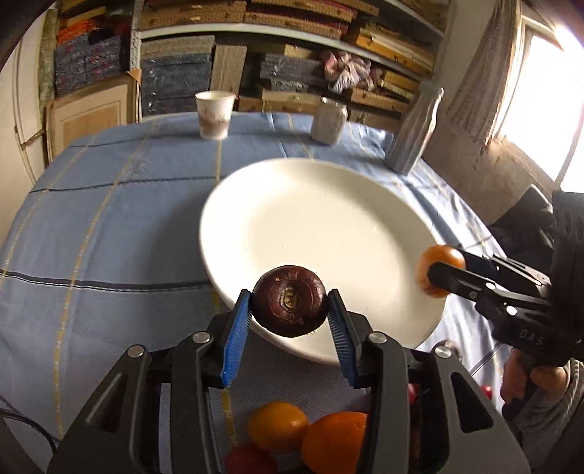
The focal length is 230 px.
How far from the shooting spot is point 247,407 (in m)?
0.121

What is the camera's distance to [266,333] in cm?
12.4

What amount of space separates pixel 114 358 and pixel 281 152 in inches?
14.67

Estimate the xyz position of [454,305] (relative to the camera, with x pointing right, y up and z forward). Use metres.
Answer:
(0.203, -0.079, 0.211)

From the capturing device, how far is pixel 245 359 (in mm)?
146

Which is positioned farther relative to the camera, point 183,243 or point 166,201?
point 166,201

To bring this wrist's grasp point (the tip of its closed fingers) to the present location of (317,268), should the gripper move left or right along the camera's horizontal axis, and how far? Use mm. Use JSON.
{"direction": "right", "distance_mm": 27}

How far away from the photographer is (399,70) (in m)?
1.003

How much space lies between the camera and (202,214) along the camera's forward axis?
0.594 ft

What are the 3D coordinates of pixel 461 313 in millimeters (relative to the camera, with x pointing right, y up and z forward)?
(210, -89, 203)

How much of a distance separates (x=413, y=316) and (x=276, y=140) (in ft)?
1.226

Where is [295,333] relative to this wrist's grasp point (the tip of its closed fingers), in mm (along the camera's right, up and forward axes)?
(3, -11, -27)

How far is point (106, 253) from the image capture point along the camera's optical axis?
17.3 centimetres

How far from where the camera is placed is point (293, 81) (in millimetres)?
1015

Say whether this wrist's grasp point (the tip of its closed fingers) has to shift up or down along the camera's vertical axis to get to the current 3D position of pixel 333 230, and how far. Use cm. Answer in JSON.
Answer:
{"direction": "up", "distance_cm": 4.6}

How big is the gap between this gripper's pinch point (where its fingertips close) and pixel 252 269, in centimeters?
6.8

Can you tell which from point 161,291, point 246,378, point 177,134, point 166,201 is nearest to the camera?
point 246,378

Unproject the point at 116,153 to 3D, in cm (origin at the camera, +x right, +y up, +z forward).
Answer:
(-31.2, 15.8, 29.6)

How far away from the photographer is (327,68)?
0.958 meters

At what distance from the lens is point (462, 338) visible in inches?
7.11

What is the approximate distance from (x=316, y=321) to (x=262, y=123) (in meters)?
0.455

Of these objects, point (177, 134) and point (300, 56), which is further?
point (300, 56)

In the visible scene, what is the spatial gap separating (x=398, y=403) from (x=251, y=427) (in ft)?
0.322

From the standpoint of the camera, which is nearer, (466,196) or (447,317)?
(447,317)

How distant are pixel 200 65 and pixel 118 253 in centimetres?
115.6

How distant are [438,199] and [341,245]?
30.5 cm

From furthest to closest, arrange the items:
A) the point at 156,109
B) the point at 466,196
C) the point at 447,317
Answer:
the point at 466,196
the point at 156,109
the point at 447,317
